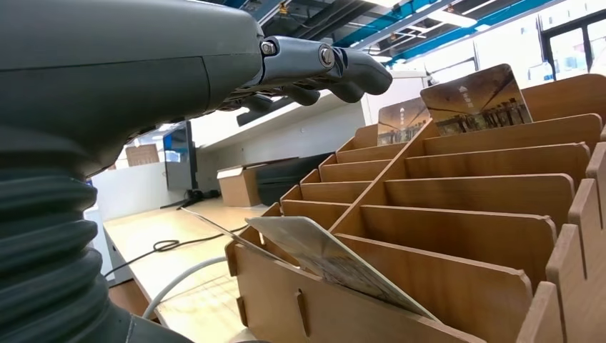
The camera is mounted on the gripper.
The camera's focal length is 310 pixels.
Checking: how far is point (424, 149) from my camera right now (centimetres)?
=> Roughly 21.0 cm.
